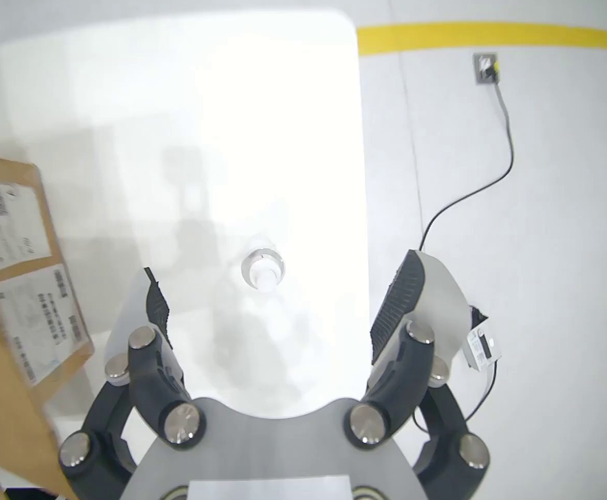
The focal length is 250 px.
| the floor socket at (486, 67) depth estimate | 94.6 centimeters |
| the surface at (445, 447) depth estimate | 6.9 centimeters |
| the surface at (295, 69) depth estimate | 27.8 centimeters |
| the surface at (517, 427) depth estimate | 123.6 centimeters |
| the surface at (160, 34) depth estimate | 23.9 centimeters |
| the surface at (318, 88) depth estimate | 28.8 centimeters |
